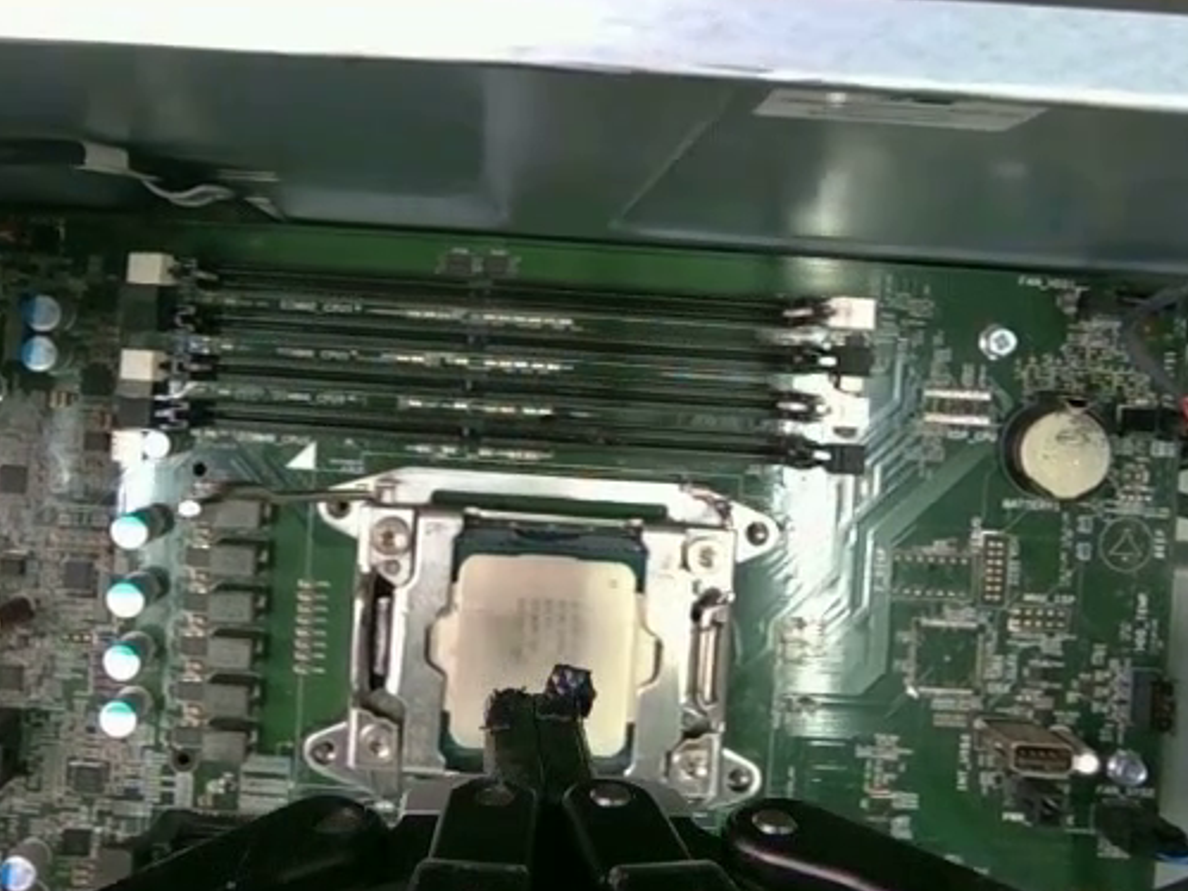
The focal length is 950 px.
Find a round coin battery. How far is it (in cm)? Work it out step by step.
Pixel: (1051, 449)
Endpoints: (1004, 428), (1113, 465)
Size in the image = sqrt((1113 - 1004)^2 + (465 - 428)^2) = 115 px
Physical size: about 2.4 cm
Depth = focal length * physical size / size in the image = 950 * 2.4 / 115 = 19.8 cm
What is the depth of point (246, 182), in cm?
19.4
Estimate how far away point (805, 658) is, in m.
0.215
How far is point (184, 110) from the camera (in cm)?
14.5
